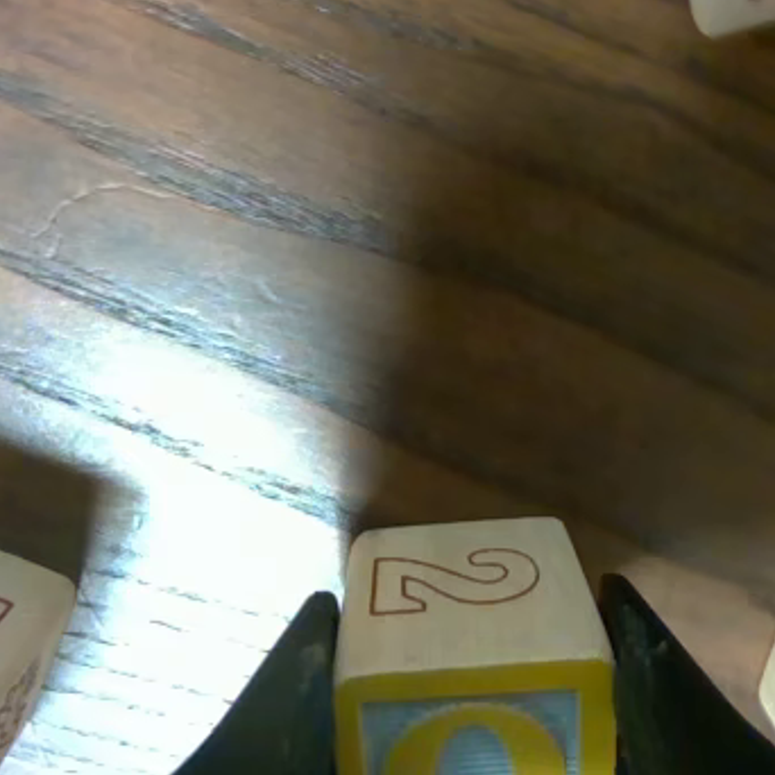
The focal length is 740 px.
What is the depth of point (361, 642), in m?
0.079
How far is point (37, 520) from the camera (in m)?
0.099
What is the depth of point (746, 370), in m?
0.097
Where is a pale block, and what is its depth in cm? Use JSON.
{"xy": [474, 658], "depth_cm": 7.6}
